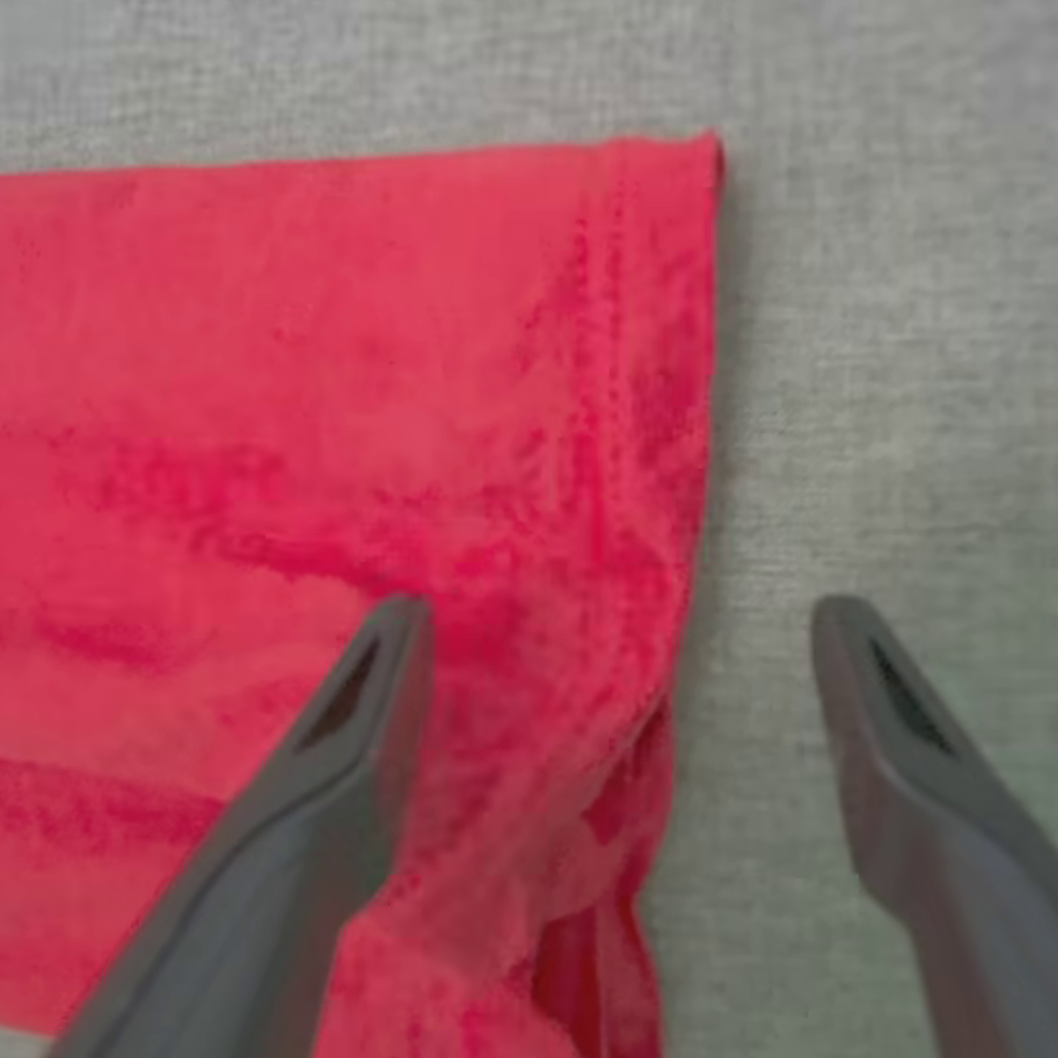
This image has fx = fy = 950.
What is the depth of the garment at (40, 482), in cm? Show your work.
Real size ≈ 13.9 cm
Endpoints: (40, 176), (40, 1029)
Size in the image = 1029 − 176 = 853 px
Distance from the camera = focal length × real size ÷ size in the image = 950 × 13.9 ÷ 853 = 15.5 cm
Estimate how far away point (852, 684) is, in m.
0.091
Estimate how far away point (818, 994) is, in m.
0.132
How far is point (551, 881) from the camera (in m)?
0.130
